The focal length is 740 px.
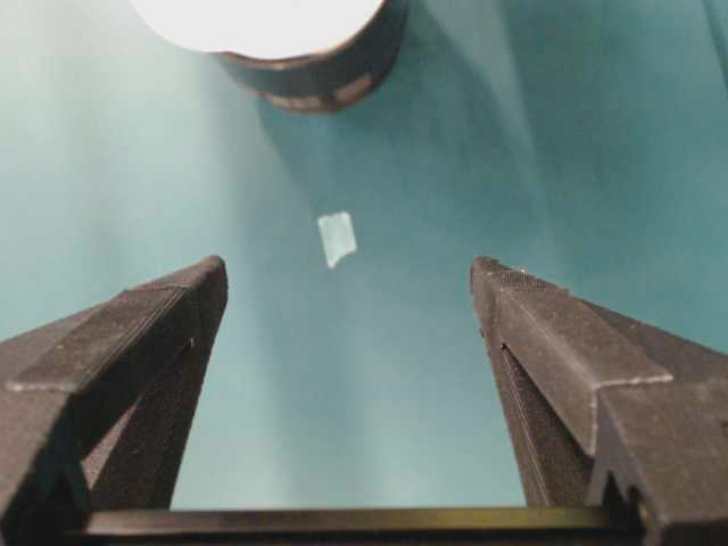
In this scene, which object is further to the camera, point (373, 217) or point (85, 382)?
point (373, 217)

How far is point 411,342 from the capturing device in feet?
0.917

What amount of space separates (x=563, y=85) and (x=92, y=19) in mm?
183

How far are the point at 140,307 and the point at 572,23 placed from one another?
0.226 m

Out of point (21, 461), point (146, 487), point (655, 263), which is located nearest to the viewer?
point (21, 461)

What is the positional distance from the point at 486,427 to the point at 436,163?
0.101 m

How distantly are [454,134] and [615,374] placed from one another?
0.203 m

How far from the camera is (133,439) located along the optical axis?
115 mm

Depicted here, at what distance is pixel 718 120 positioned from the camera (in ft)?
0.908

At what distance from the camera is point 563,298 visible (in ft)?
0.386

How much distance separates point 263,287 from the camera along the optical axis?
0.925 feet

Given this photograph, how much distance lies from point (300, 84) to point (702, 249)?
0.161 m

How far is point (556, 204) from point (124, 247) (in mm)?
165

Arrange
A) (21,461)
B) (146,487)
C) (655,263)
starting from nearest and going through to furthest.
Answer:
(21,461)
(146,487)
(655,263)

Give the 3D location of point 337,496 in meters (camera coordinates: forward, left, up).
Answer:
(0.280, 0.008, -0.081)

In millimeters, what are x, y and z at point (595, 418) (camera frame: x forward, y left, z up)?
(88, -28, -16)

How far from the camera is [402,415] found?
27.9 centimetres

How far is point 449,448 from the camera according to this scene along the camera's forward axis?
27.8 centimetres

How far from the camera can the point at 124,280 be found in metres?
0.284

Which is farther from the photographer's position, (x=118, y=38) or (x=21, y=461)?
(x=118, y=38)

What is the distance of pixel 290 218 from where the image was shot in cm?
28.2

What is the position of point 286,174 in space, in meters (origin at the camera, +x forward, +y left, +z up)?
(0.283, 0.028, 0.042)

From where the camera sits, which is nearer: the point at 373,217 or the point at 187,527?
the point at 187,527
